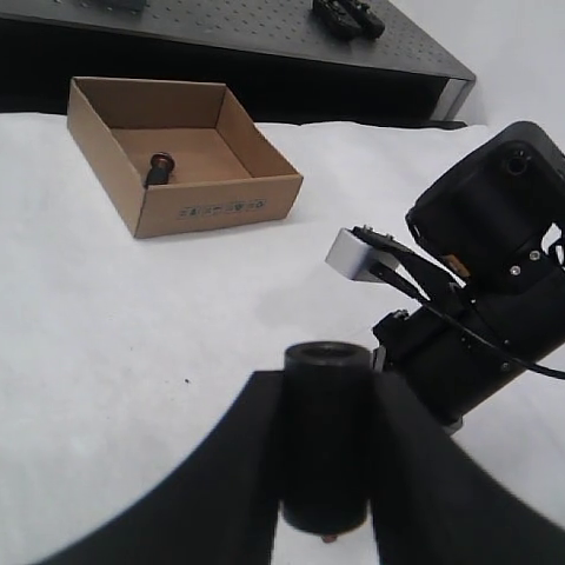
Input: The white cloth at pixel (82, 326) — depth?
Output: Depth: 14.5in.
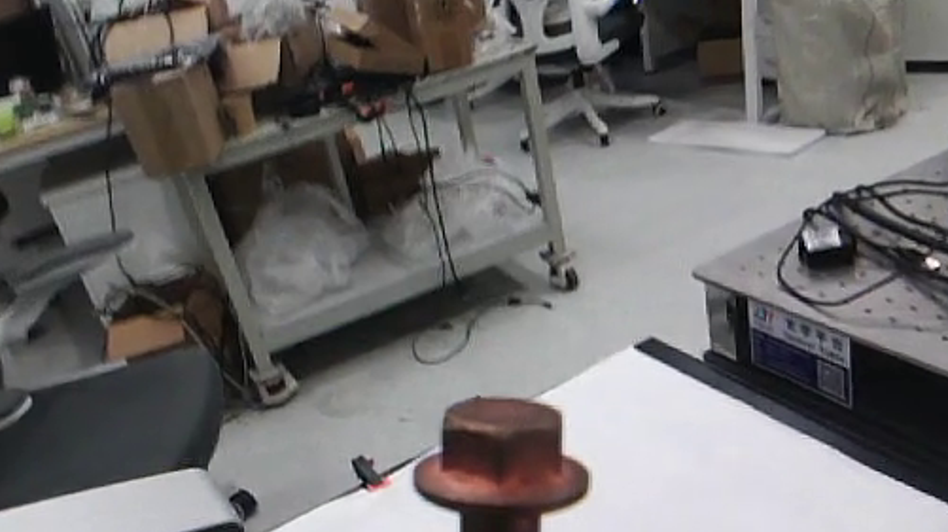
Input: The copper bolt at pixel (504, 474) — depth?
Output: Depth: 3.7in.
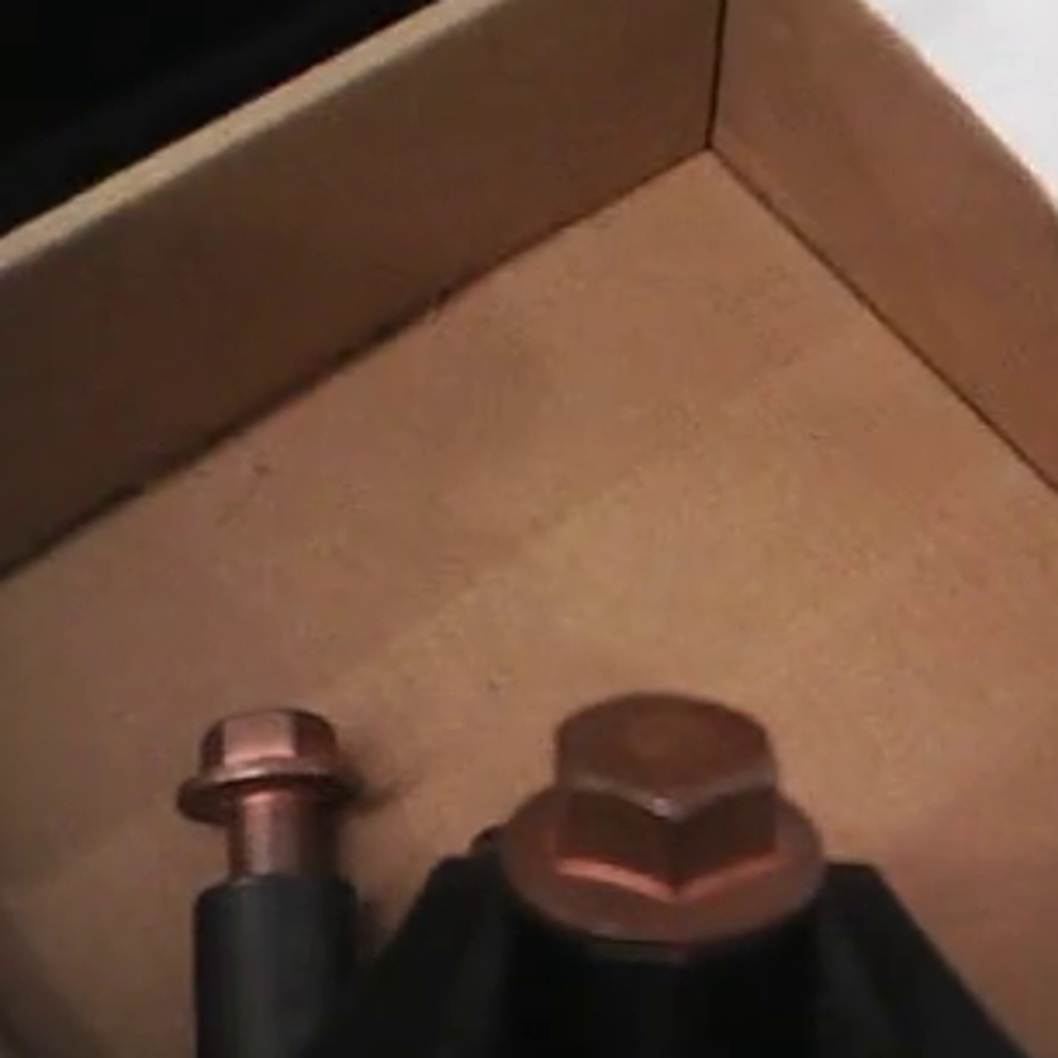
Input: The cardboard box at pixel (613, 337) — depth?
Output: Depth: 9.0in.
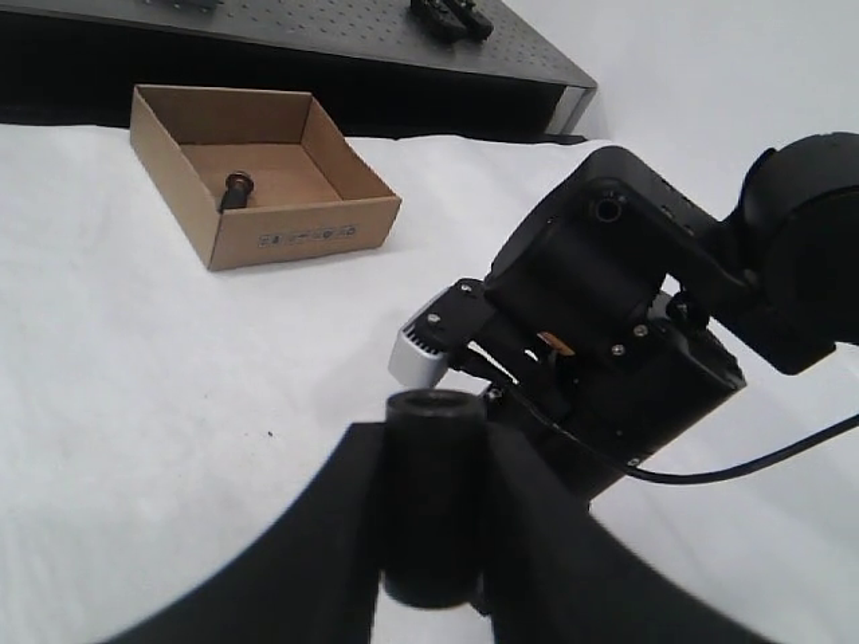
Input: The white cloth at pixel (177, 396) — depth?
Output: Depth: 14.3in.
